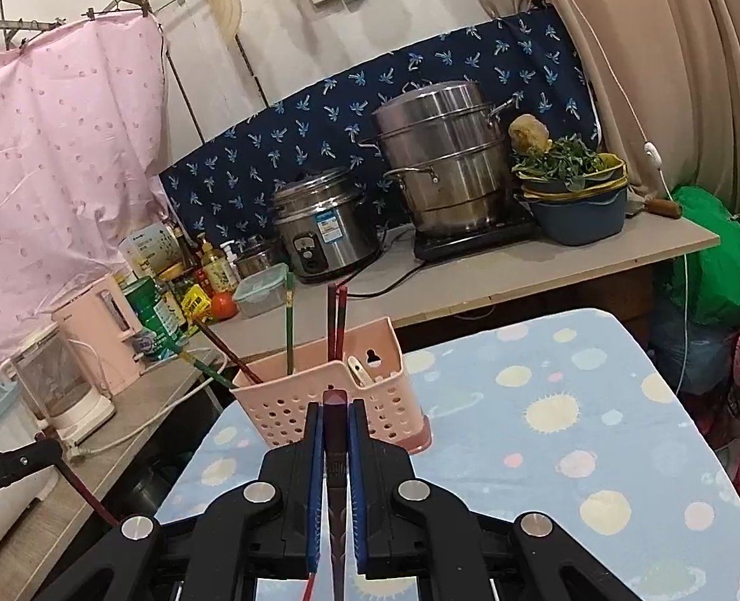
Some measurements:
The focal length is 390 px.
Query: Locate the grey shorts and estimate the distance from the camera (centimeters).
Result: no grey shorts in this image
Query: Depth to the blue tablecloth seen at 621,463, please. Measure in centimeters.
Result: 29.3
